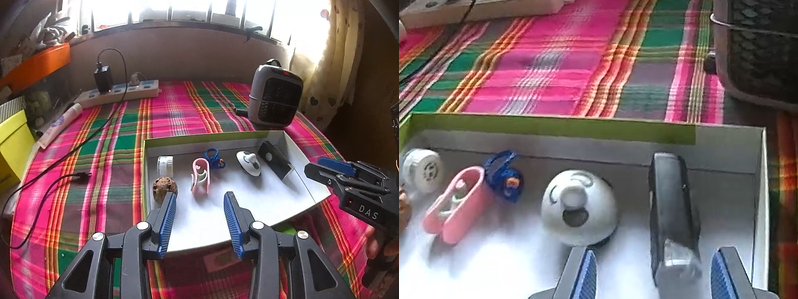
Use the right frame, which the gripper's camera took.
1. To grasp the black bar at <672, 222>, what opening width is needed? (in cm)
2.1 cm.
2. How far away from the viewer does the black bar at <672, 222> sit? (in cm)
17.8 cm.
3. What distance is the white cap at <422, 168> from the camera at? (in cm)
22.8 cm.
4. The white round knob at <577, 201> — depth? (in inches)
7.8 in.
